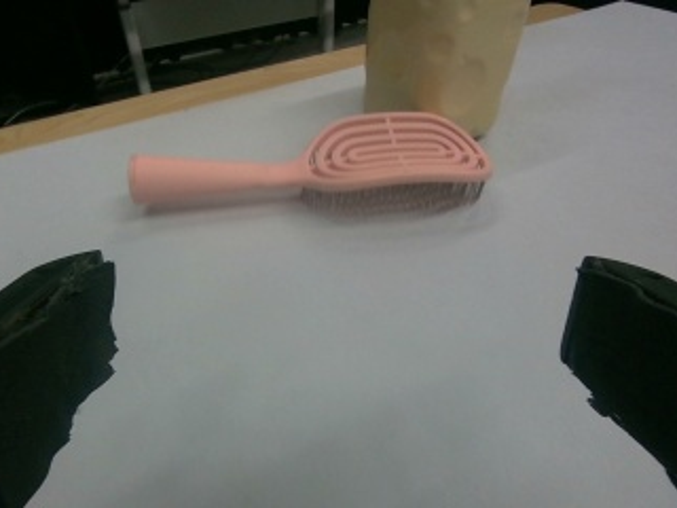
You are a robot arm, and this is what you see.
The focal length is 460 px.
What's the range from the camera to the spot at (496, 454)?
18.6 cm

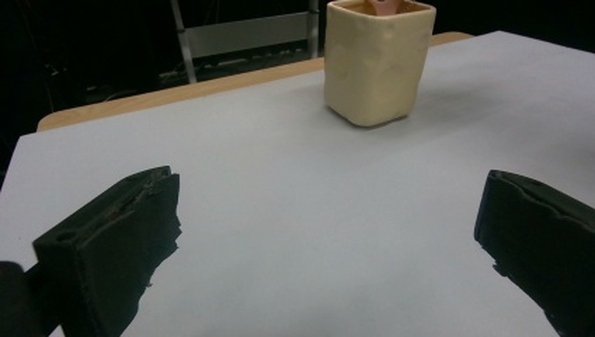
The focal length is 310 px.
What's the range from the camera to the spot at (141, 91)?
162.3 cm

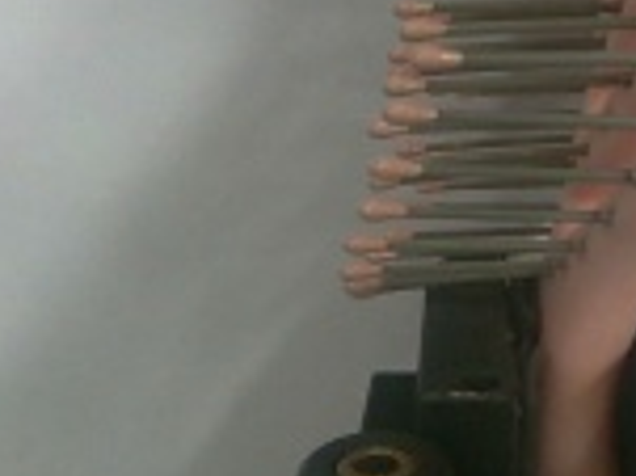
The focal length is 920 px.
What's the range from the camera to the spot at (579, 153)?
8.0 cm

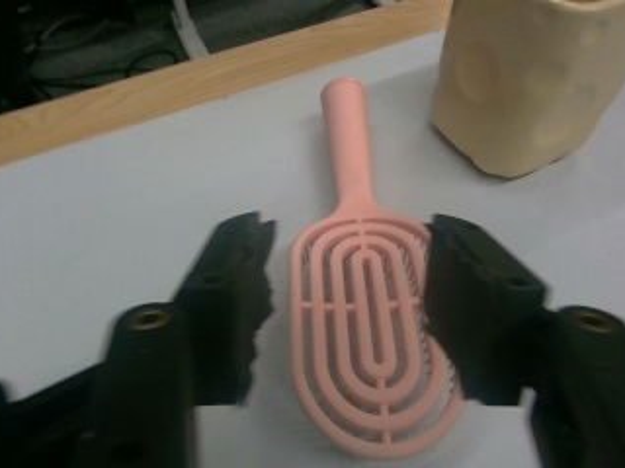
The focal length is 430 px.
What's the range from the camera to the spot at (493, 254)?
8.5 cm

